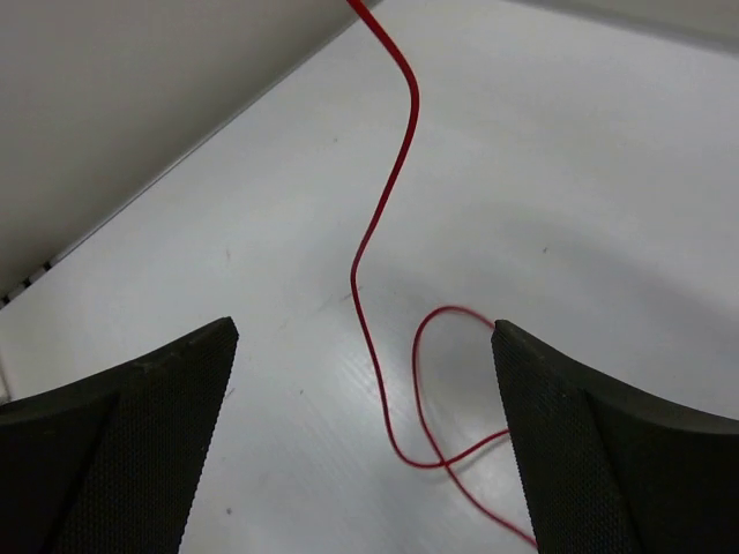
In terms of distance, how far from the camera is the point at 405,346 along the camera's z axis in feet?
1.15

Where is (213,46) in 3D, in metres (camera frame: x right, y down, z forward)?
(-0.211, -0.287, 0.567)

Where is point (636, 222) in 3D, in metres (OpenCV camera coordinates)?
(0.201, -0.040, 0.352)

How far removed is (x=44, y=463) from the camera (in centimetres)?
6.7

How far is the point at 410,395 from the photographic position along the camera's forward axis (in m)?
0.33

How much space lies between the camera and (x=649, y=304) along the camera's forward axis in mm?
317

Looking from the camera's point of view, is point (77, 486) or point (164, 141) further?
point (164, 141)

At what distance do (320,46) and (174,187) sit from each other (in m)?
0.28

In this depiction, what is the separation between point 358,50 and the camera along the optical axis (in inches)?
22.95

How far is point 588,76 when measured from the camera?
44.8cm

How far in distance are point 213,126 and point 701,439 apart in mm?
667

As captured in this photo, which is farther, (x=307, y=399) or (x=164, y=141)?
(x=164, y=141)

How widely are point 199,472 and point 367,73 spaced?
521mm

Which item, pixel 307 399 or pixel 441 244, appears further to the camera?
pixel 441 244

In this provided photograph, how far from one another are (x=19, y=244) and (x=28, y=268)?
0.119 ft

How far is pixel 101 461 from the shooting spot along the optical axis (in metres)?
0.08

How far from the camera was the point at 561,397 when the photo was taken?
95mm
